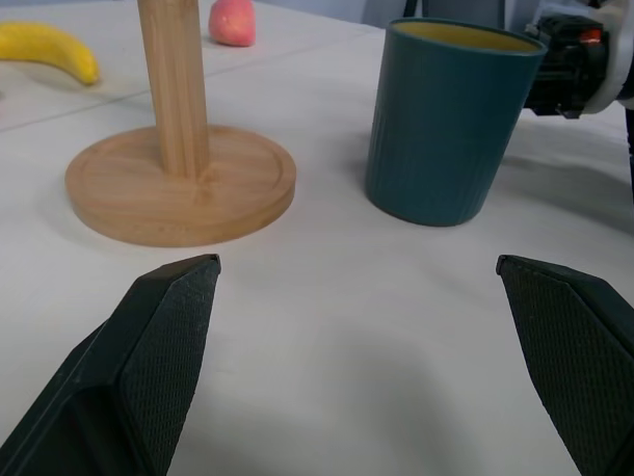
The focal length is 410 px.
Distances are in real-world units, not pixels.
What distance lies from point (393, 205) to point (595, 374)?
6.93 inches

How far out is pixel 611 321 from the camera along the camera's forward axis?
0.215 ft

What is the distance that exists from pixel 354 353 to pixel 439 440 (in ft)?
0.14

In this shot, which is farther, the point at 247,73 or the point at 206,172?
the point at 247,73

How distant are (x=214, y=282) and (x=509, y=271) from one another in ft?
0.22

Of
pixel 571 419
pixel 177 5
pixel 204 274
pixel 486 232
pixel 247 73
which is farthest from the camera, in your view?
pixel 247 73

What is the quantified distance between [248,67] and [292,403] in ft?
1.33

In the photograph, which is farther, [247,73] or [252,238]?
[247,73]

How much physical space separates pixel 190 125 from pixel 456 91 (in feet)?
0.44

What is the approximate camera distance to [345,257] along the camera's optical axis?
208 millimetres

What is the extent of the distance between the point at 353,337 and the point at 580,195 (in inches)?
8.65

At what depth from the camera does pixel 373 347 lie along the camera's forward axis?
0.520ft

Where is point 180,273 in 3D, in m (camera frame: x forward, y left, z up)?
(0.082, 0.027, -0.007)

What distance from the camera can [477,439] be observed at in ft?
0.42

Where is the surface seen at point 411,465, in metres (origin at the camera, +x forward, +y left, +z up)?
(0.123, -0.029, -0.069)

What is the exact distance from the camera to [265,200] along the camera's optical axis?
22.5cm

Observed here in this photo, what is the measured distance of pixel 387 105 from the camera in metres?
0.21

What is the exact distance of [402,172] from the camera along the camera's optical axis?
223 mm

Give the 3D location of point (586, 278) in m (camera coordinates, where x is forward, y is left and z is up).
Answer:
(0.073, -0.049, -0.007)

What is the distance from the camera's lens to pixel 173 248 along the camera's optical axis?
20.2 centimetres

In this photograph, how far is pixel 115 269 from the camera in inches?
7.34

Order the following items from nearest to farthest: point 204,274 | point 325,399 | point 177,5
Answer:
1. point 204,274
2. point 325,399
3. point 177,5

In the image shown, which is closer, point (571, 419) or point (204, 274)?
point (571, 419)
